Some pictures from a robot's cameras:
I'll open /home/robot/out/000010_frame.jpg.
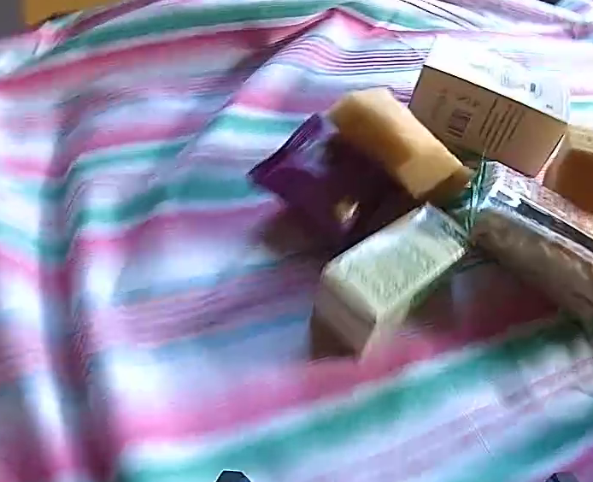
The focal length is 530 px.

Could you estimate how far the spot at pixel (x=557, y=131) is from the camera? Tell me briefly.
It's roughly 28.5 cm from the lens.

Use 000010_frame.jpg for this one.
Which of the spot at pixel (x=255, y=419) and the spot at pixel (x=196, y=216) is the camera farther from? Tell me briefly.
I'd go with the spot at pixel (x=196, y=216).

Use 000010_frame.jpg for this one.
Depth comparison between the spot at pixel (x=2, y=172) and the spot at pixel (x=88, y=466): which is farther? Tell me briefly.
The spot at pixel (x=2, y=172) is the more distant one.

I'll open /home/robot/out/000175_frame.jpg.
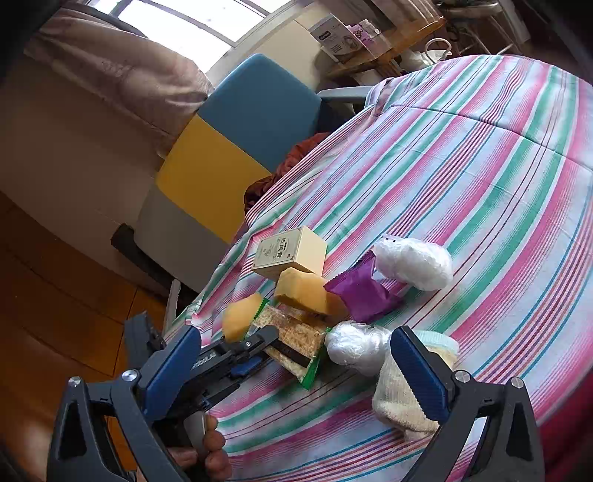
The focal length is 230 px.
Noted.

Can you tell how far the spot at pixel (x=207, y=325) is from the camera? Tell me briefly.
I'd say 48.3 cm.

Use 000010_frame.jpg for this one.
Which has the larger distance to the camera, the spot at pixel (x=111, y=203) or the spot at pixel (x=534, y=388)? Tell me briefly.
The spot at pixel (x=111, y=203) is further.

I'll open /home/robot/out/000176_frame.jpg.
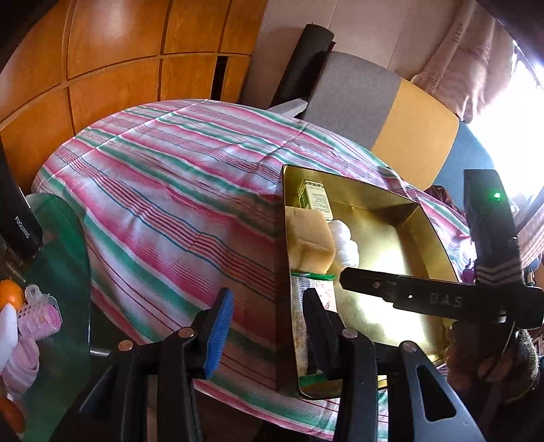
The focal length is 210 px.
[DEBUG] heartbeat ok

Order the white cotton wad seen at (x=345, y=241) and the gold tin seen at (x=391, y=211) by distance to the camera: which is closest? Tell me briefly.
the white cotton wad

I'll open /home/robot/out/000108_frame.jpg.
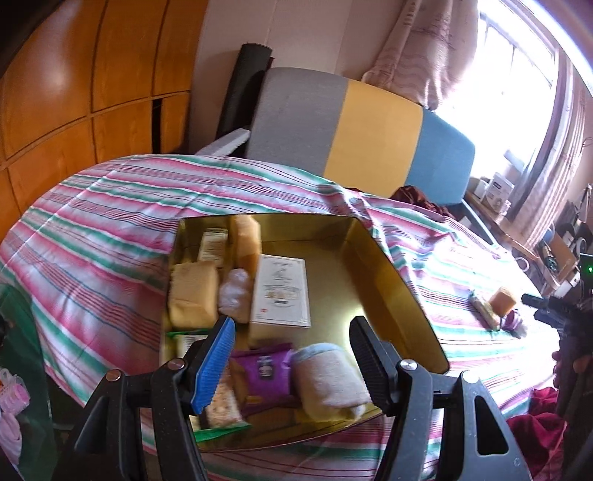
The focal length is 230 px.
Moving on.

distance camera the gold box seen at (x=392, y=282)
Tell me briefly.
Roughly 28.1 cm.

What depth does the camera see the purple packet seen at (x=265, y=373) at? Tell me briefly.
I'd say 16.8 cm.

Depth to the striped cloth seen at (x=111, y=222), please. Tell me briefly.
About 31.2 cm from the camera.

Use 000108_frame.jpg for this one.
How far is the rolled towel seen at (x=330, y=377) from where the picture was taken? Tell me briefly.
The rolled towel seen at (x=330, y=377) sits about 16.4 cm away.

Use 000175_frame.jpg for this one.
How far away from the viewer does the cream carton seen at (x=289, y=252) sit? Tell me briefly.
I'd estimate 27.8 cm.

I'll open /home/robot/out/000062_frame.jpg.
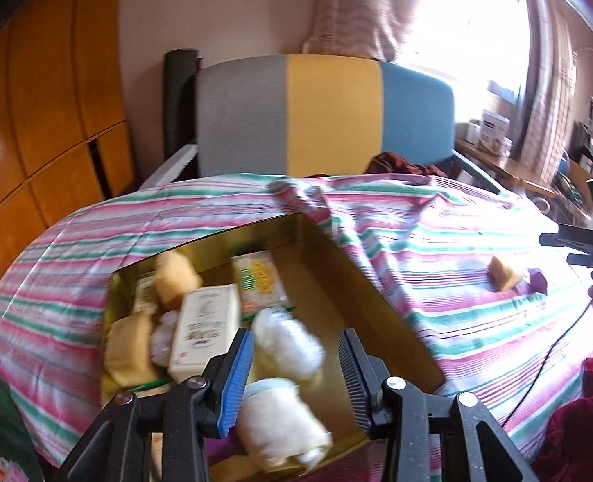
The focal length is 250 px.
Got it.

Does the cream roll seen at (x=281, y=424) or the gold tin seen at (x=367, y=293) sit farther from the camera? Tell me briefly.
The gold tin is deeper.

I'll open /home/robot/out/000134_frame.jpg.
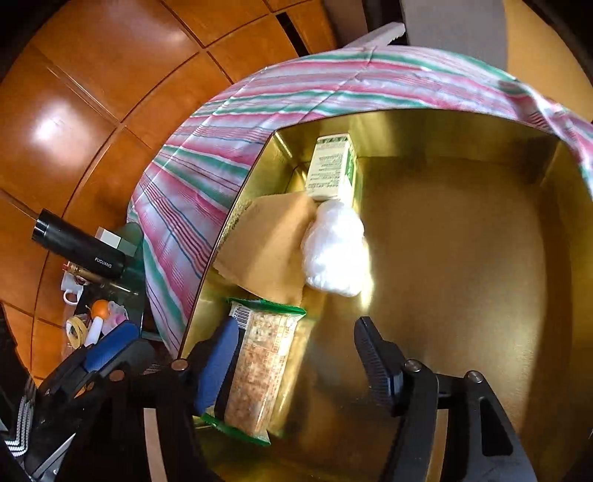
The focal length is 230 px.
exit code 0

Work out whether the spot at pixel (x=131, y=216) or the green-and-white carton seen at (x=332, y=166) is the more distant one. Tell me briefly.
The spot at pixel (x=131, y=216) sits farther back.

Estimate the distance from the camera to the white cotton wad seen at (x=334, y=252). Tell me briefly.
Somewhere near 12.7 cm.

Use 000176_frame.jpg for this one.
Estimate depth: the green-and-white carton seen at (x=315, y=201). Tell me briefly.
Depth: 26.5 cm.

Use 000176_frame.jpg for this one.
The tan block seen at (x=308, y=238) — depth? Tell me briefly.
Depth: 18.7 cm.

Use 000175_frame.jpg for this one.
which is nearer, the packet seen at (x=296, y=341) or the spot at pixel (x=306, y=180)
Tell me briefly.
The nearer one is the packet seen at (x=296, y=341).

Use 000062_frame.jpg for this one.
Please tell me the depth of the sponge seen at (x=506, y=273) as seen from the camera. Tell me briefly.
Close to 28.8 cm.

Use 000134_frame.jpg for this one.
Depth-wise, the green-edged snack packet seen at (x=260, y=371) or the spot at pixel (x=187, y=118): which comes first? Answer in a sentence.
The green-edged snack packet seen at (x=260, y=371) is the nearer one.

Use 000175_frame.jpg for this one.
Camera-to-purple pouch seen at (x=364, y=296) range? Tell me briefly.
About 19.1 cm from the camera.

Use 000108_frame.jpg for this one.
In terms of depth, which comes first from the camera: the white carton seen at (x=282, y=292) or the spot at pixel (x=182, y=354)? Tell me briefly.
It looks like the spot at pixel (x=182, y=354) is nearer.

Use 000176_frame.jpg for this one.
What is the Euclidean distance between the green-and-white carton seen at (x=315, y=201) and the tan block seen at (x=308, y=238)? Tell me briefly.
9.5 cm or so.

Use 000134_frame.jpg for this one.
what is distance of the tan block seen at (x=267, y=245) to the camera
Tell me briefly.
About 13.3 cm from the camera.

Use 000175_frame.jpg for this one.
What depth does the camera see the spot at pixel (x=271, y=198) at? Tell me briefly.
Somewhere near 45.6 cm.

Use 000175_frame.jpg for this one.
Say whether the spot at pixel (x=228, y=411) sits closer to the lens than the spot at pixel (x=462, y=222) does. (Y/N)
N

